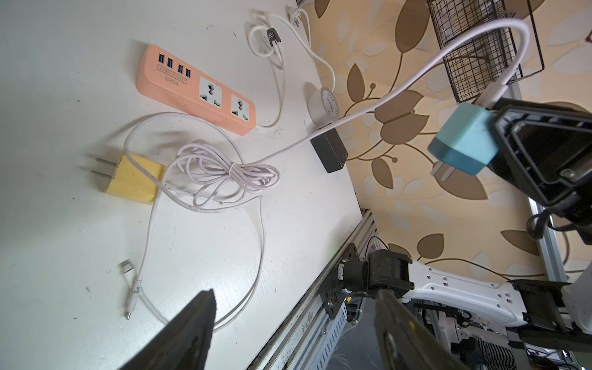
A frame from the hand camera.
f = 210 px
> If the arm adds an item to the left end of the row formed by the teal charger and the orange power strip, which one does it go next to, the teal charger or the orange power strip?
1. the orange power strip 2. the teal charger
1.
> If the aim is to nudge the orange power strip so it ends up nearer the teal charger, should the gripper contact the orange power strip on its left or right side from the camera's perspective?
1. right 2. left
2.
> With pixel rows counted downward from the top edge, which has the larger row number, the teal charger or the orange power strip?
1. the orange power strip 2. the teal charger
2.
